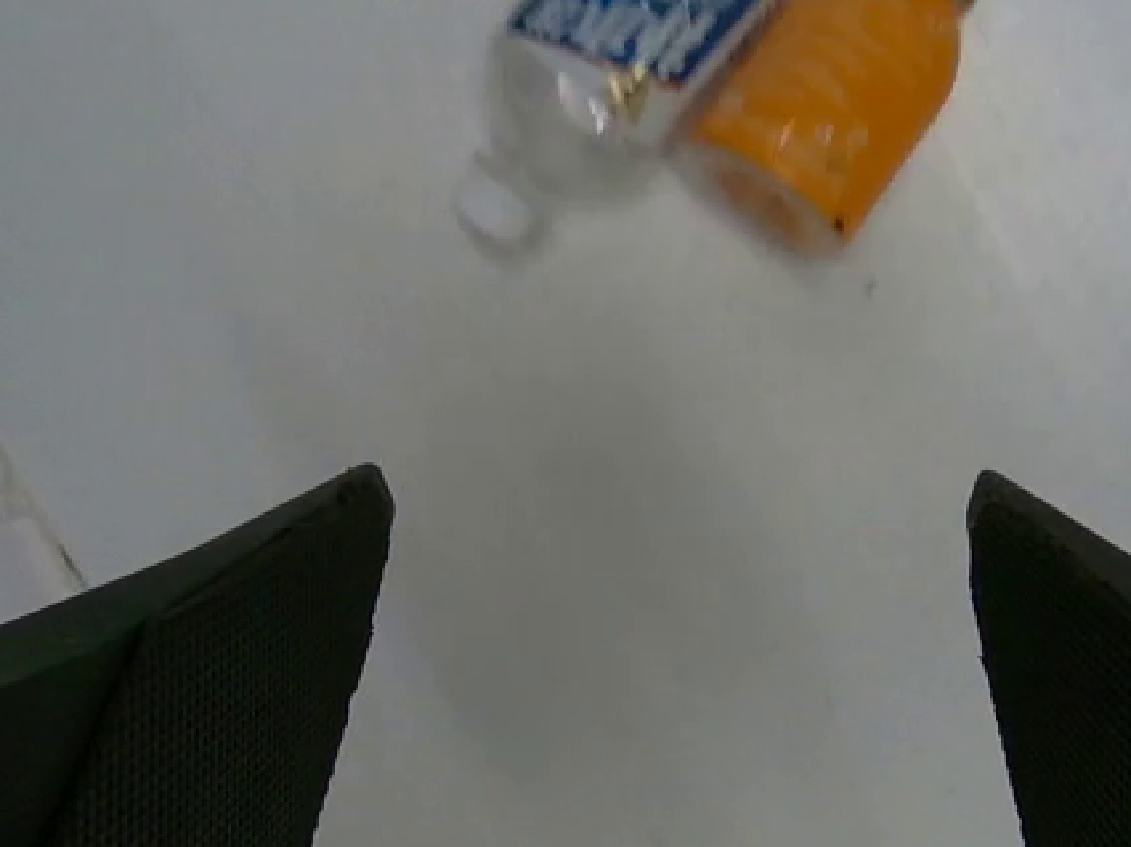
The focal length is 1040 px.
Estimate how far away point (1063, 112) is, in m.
0.382
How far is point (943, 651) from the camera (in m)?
0.411
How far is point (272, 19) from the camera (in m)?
0.400
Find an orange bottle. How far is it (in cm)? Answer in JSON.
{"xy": [845, 80], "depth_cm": 32.2}
